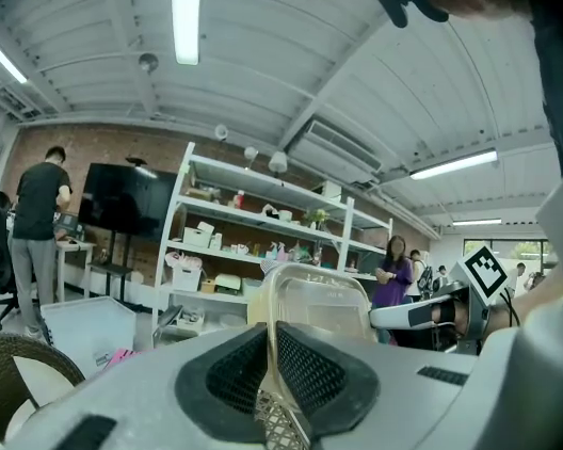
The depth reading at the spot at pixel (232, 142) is 2.2 m.
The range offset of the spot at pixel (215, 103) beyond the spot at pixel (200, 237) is 0.5 m.
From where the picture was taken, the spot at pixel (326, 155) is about 2.2 m away.
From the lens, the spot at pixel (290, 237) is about 2.4 m away.
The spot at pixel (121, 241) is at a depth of 1.5 m.
